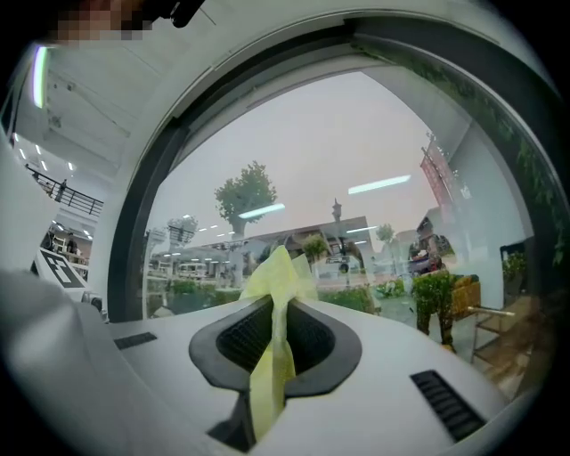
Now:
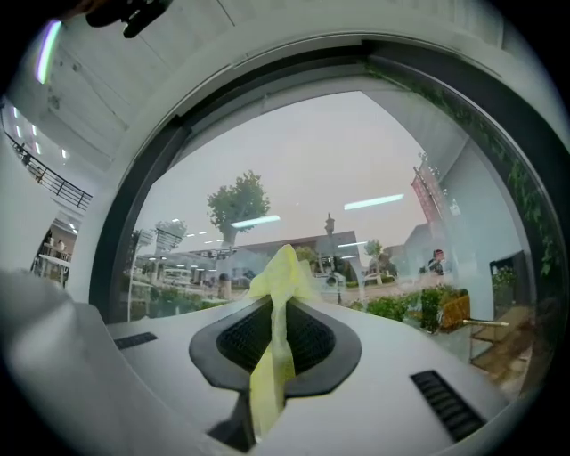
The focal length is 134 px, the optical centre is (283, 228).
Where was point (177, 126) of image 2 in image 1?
[175, 128]
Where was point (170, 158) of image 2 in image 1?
[172, 158]
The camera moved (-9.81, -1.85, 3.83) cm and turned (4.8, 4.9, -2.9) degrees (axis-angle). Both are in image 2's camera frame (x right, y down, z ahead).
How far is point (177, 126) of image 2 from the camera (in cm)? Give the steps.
In image 1: (175, 128)
Lens distortion: too large to triangulate
Depth ≈ 85.1 cm
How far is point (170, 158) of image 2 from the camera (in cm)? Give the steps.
In image 1: (172, 158)
Lens distortion: too large to triangulate
Depth ≈ 81.5 cm
